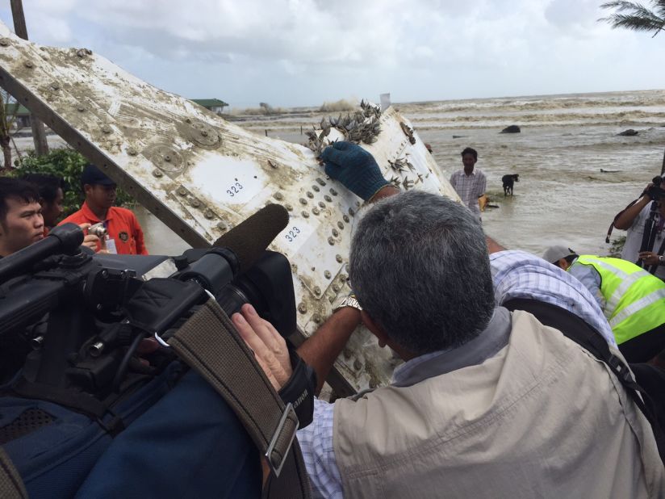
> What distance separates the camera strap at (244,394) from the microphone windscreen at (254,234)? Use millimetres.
Approx. 269 millimetres.
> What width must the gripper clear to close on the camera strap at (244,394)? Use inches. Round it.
Approx. 2 inches.
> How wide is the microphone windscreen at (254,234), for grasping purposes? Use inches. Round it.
Approx. 2 inches.
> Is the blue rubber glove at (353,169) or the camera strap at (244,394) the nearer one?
The camera strap.
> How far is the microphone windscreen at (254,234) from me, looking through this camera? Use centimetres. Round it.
Approx. 88 centimetres.
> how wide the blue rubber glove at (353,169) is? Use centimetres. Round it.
Approx. 12 centimetres.
